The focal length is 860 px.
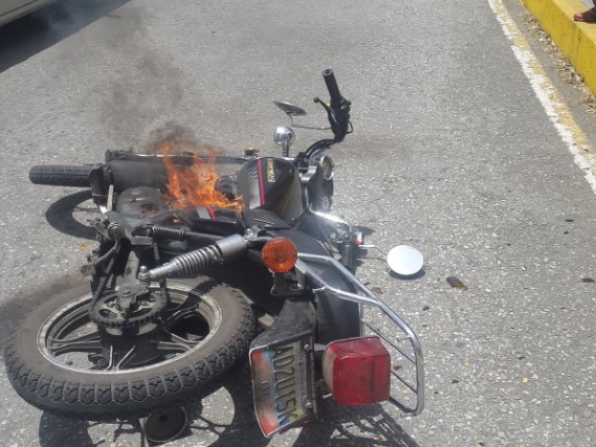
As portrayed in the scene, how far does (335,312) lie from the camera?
284 centimetres

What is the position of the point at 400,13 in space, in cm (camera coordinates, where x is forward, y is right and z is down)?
(909, 107, -221)

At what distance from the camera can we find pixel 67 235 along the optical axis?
4398 millimetres

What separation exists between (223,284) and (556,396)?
4.17 ft

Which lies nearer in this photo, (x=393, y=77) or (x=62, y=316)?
(x=62, y=316)

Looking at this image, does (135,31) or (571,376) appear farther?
(135,31)

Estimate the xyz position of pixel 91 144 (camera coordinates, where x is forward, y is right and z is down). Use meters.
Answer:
(5.55, -1.34, -0.51)

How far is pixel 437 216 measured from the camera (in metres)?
4.58

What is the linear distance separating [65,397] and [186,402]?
364 millimetres

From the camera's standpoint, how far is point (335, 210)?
4.65 meters

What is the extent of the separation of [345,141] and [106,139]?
1570 millimetres

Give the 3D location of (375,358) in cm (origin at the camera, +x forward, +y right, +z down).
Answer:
(259, 23, 40)

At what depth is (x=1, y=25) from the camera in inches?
313

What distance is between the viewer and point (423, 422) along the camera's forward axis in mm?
3029

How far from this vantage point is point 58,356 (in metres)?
3.12

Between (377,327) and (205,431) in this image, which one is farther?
(377,327)

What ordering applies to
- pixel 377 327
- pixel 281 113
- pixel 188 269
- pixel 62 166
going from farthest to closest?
pixel 281 113 > pixel 62 166 > pixel 377 327 > pixel 188 269

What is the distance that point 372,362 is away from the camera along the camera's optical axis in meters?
2.59

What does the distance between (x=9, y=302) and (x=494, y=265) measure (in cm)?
222

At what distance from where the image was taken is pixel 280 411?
8.69 feet

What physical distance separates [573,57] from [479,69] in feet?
2.76

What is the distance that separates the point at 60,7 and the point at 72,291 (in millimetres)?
6751

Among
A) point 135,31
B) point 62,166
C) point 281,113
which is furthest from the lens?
point 135,31
